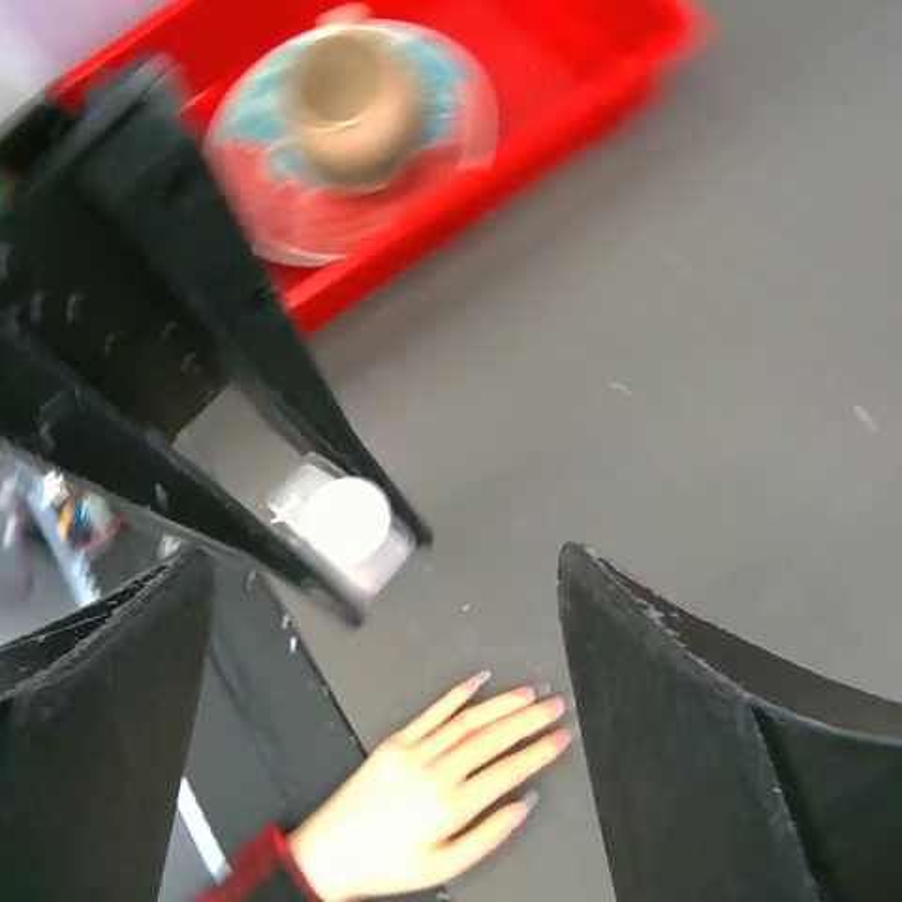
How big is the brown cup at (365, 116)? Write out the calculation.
Actual size ≈ 10.6 cm
Endpoints: (301, 52), (409, 160)
Size in the image = √((409 - 301)² + (160 - 52)²) = 153 px
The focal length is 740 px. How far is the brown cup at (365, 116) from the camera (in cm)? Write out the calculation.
Distance = focal length · actual size / size in the image = 740 · 10.6 / 153 = 51.3 cm
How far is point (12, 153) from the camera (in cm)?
13.4
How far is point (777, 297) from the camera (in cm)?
51.9
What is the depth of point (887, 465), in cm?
47.9
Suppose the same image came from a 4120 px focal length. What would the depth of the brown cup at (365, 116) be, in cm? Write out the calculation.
Distance = focal length · actual size / size in the image = 4120 · 10.6 / 153 = 285.4 cm
